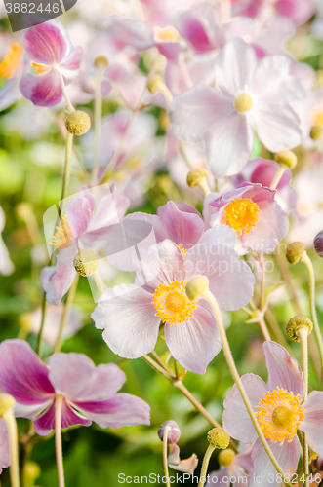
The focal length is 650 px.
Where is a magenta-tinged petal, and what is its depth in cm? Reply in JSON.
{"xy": [84, 377], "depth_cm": 20.7}
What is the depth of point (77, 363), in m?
0.20
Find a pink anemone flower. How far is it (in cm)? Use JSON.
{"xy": [172, 301], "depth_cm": 23.3}
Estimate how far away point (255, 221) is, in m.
0.25
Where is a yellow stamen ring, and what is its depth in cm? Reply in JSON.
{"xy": [280, 415], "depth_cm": 23.0}
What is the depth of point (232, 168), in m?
0.27
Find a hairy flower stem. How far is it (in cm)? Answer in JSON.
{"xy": [66, 314], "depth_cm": 27.3}
